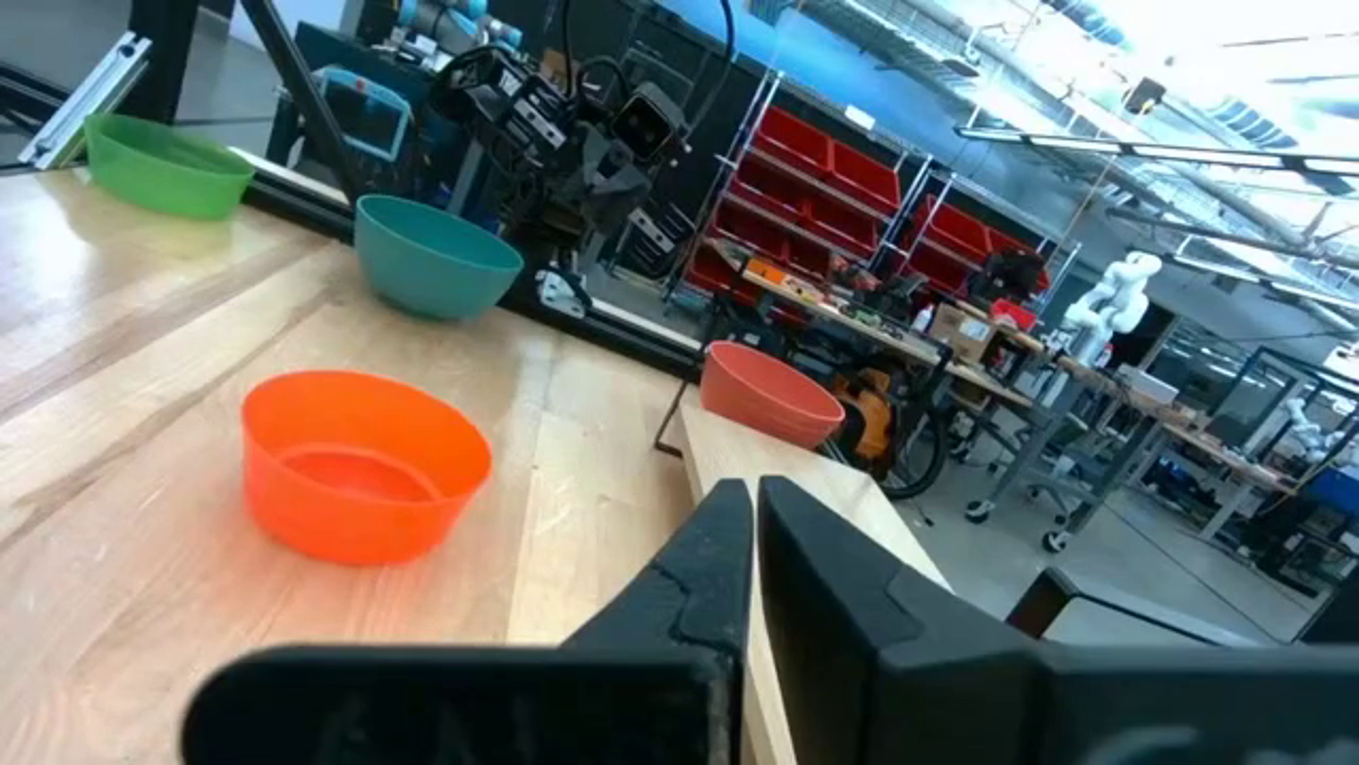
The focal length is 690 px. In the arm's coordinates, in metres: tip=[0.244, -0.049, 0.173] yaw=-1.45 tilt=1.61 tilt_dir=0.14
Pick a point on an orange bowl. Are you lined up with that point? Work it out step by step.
Orange bowl: pixel (364, 462)
Spot straight below the gripper: below the image
Gap right in the image ≈ -0.127 m
Gap up in the image ≈ 0.252 m
Image right, in the arm's axes = (cos(yaw), sin(yaw)) = (cos(-1.45), sin(-1.45)) = (0.121, -0.993)
Image up, in the arm's axes = (-sin(yaw), cos(yaw)) = (0.993, 0.121)
Move = gap right × image right + gap up × image up = -0.127 × (0.121, -0.993) + 0.252 × (0.993, 0.121) = (0.235, 0.157) m
New position = tip + move = (0.244, -0.049) + (0.235, 0.157) = (0.479, 0.108) m
Distance to move = √(0.235² + 0.157²) = 0.283 m
Lined up (within 0.02 m)? 0.283 ≥ 0.02, so no
